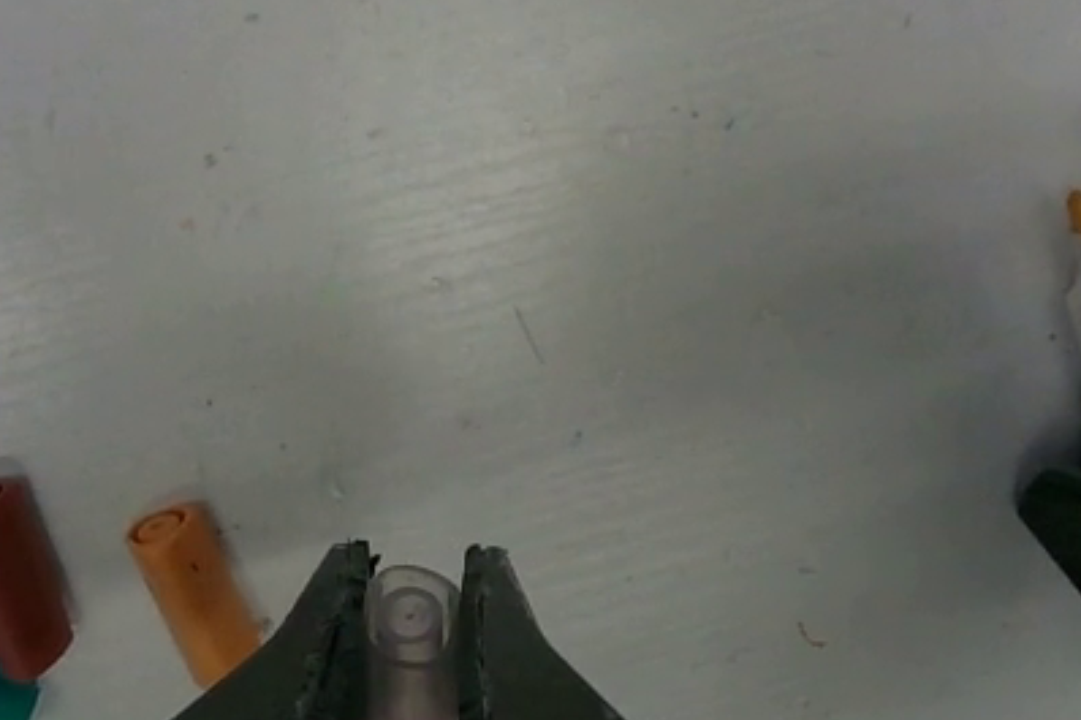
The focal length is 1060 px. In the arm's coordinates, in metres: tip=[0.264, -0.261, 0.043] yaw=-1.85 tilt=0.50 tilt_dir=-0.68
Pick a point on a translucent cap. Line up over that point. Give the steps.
Translucent cap: pixel (408, 683)
Going straight down, the gripper lands at: (405, 456)
Gap right in the picture: about -0.008 m
Gap up in the picture: about -0.002 m
Picture right, in the arm's axes = (cos(yaw), sin(yaw)) = (cos(-1.85), sin(-1.85)) = (-0.276, -0.961)
Picture up, in the arm's axes = (-sin(yaw), cos(yaw)) = (0.961, -0.276)
Move = gap right * picture right + gap up * picture up = -0.008 * (-0.276, -0.961) + (-0.002) * (0.961, -0.276) = (0.000, 0.008) m
Target = tip + move = (0.264, -0.261) + (0.000, 0.008) = (0.264, -0.253) m
Length of the move = sqrt(0.000^2 + 0.008^2) = 0.008 m
Lined up to begin with (within 0.02 m)? 0.008 < 0.02, so yes
